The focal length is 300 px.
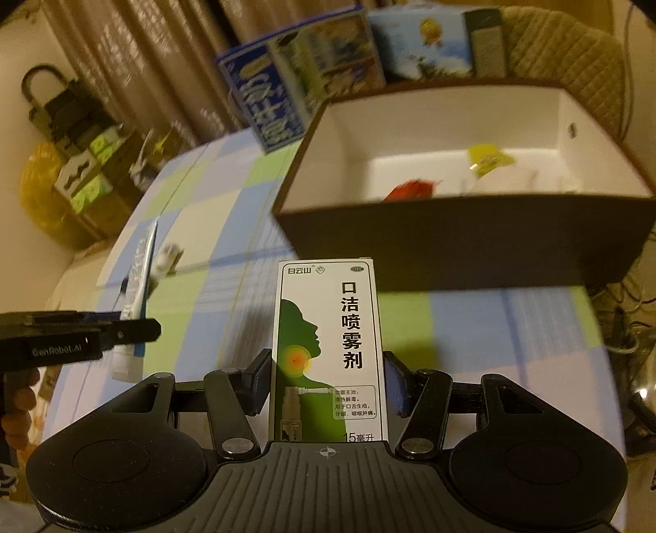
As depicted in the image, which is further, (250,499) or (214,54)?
(214,54)

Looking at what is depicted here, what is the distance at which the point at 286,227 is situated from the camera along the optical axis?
252mm

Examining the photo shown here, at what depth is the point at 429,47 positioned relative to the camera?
15.11 inches

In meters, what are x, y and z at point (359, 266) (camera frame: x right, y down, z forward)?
(0.017, -0.010, 0.159)

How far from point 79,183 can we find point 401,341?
1.744 metres

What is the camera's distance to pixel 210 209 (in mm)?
520

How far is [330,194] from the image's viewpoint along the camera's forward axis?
37.0 cm

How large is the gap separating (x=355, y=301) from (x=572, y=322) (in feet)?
0.741

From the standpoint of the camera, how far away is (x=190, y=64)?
1.226m

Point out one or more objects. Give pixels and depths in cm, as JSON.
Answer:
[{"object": "green-and-white spray carton", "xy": [328, 349], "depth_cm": 13.6}]

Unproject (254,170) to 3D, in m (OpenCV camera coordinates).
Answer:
(-0.136, -0.217, 0.548)

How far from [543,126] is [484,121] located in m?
0.095

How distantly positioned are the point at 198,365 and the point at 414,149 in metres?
0.413

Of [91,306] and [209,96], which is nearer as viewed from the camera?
[91,306]

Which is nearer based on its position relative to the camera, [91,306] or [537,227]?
[537,227]

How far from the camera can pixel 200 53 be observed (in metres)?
1.139

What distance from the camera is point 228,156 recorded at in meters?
0.633

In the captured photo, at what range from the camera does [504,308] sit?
0.827ft
